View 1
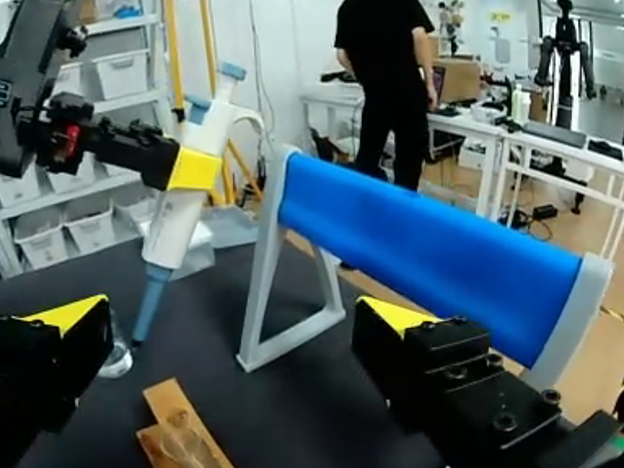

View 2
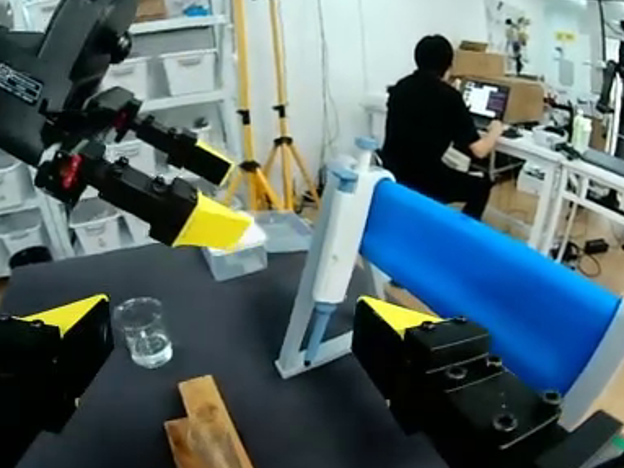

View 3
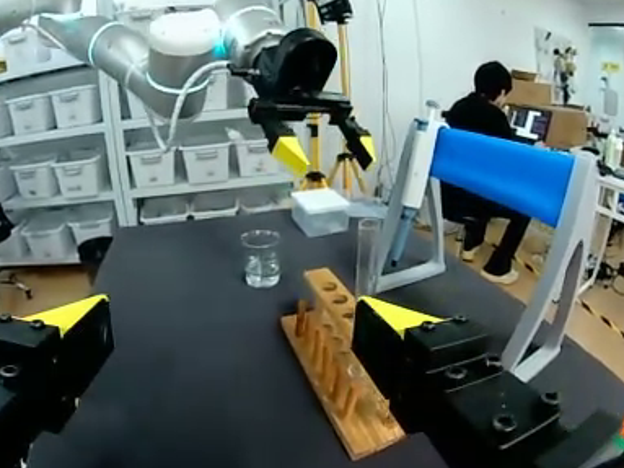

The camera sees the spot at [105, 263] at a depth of 61 cm.
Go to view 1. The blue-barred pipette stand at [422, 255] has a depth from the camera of 22 cm.
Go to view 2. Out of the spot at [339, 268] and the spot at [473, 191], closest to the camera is the spot at [339, 268].
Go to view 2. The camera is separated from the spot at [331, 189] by 33 cm.
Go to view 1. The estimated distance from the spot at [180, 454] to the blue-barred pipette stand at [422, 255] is 24 cm.
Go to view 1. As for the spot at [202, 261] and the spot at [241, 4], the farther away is the spot at [241, 4].
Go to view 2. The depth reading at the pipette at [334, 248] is 29 cm.
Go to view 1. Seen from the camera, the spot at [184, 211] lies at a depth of 22 cm.
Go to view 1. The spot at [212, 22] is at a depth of 202 cm.
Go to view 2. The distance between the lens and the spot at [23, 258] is 141 cm.
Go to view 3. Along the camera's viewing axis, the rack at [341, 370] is 35 cm out.
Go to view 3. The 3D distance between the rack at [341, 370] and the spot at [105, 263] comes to 53 cm.
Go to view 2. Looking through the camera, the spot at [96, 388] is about 36 cm away.
